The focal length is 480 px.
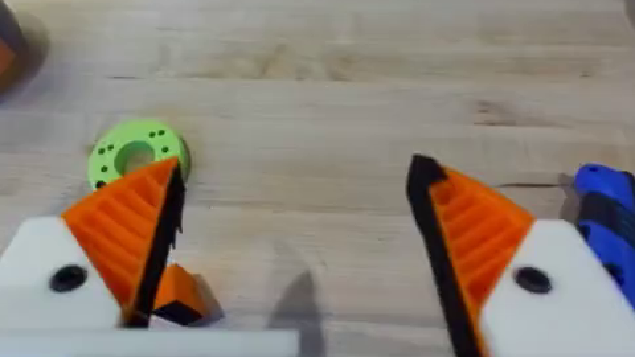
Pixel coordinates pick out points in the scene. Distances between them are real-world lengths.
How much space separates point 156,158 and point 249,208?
0.096m

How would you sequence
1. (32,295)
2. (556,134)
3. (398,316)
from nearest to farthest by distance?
(32,295) → (398,316) → (556,134)

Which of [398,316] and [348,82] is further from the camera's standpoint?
[348,82]

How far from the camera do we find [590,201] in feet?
1.283

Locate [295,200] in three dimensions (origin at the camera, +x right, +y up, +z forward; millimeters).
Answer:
(-20, -19, 430)

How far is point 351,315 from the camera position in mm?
392

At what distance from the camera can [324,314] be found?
39.2 centimetres

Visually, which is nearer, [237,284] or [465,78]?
[237,284]

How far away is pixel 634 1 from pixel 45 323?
587 mm

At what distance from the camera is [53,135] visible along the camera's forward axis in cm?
46.5

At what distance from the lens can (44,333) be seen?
99 mm

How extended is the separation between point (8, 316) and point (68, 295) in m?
0.012

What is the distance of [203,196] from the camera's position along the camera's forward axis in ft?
1.426

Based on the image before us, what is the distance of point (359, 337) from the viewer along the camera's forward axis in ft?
1.263

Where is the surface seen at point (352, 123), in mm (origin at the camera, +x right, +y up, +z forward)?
(33, 52, 458)

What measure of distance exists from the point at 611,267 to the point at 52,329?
37.6 cm

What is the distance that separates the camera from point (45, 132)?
467 mm

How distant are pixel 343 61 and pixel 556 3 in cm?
22.9

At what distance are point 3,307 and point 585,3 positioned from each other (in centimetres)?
56.3

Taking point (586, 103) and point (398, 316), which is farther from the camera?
point (586, 103)

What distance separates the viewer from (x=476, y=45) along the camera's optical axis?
48.6 cm

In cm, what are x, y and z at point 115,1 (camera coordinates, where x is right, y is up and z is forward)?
(-23.2, 20.3, 53.2)

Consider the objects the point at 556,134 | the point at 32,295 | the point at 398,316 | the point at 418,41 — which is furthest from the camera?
the point at 418,41
